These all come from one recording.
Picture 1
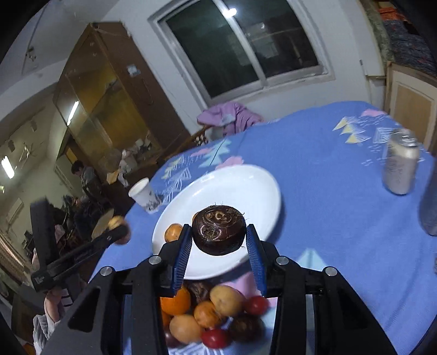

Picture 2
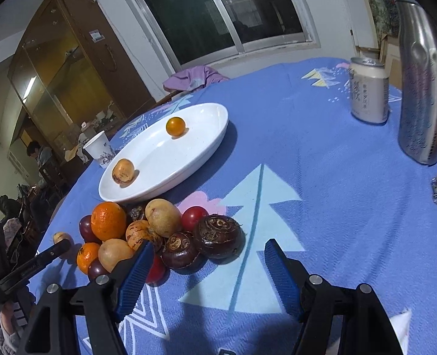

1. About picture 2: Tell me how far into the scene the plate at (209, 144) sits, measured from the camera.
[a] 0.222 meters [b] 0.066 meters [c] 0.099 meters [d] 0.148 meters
[a] 0.222 meters
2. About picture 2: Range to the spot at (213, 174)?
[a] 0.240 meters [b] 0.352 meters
[a] 0.240 meters
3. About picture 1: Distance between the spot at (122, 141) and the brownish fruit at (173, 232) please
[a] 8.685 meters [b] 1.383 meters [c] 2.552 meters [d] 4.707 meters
[b] 1.383 meters
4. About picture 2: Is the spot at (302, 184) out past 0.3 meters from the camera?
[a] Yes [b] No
[b] No
